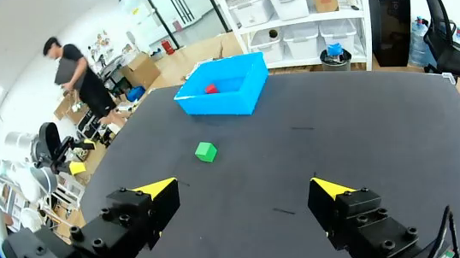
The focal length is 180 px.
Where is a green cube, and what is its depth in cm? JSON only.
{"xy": [206, 149], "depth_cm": 35.6}
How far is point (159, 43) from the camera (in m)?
3.853
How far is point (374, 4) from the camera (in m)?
0.990
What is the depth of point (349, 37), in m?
1.176
